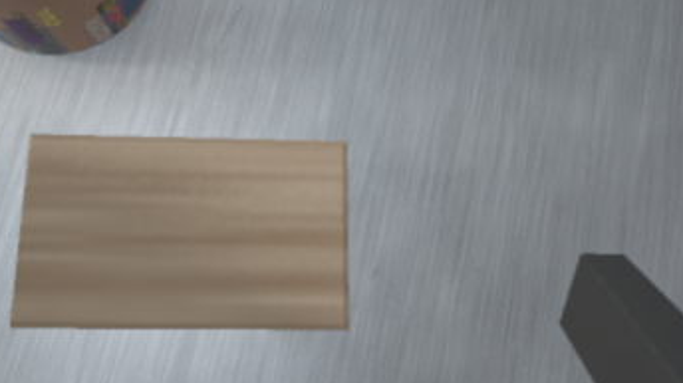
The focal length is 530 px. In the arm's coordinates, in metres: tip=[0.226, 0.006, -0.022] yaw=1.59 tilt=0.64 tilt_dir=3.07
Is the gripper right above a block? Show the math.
Block: pixel (183, 235)
Where the gripper would land if lowered straight down: (242, 275)
Offset right in the image ≈ -0.013 m
Offset up in the image ≈ 0.007 m
Image right, in the arm's axes = (cos(yaw), sin(yaw)) = (cos(1.59), sin(1.59)) = (-0.019, 1.000)
Image up, in the arm's axes = (-sin(yaw), cos(yaw)) = (-1.000, -0.019)
Move = offset right × image right + offset up × image up = -0.013 × (-0.019, 1.000) + 0.007 × (-1.000, -0.019) = (-0.007, -0.013) m
Goal = tip + move = (0.226, 0.006) + (-0.007, -0.013) = (0.219, -0.007) m
Distance to move = √((-0.007)² + (-0.013)²) = 0.015 m
Lined up (within 0.02 m)? 0.015 < 0.02, so yes
